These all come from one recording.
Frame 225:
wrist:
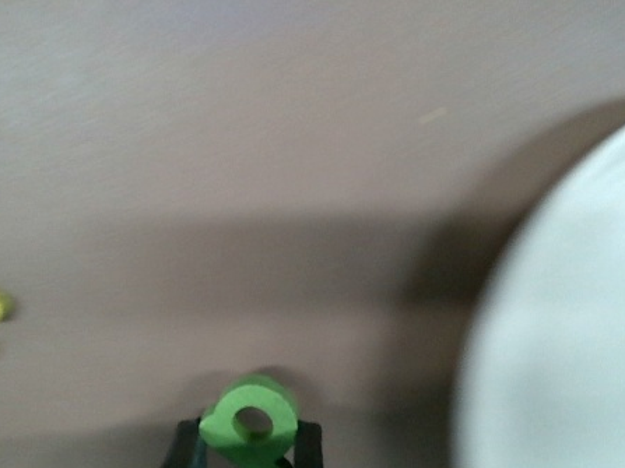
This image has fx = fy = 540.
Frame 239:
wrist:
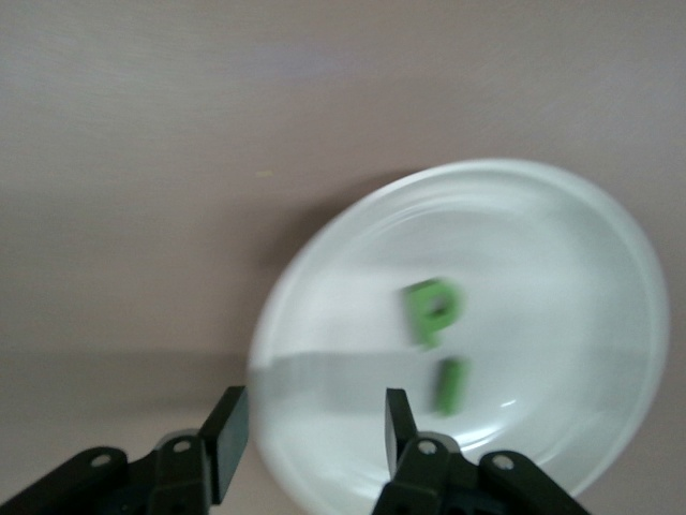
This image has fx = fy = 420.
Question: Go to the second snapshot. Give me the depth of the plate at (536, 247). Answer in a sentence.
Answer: The depth at the plate at (536, 247) is 201 mm.

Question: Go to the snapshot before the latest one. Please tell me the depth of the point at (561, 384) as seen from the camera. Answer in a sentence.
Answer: The point at (561, 384) sits 176 mm from the camera.

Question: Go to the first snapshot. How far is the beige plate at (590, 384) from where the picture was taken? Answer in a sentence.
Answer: The z-distance from the camera to the beige plate at (590, 384) is 178 mm.

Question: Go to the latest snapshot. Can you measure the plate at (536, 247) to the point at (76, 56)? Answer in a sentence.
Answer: A string stretched from the plate at (536, 247) to the point at (76, 56) would measure 219 mm.

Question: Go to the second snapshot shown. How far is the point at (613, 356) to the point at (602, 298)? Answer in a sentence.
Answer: Measured point to point, the point at (613, 356) and the point at (602, 298) are 33 mm apart.

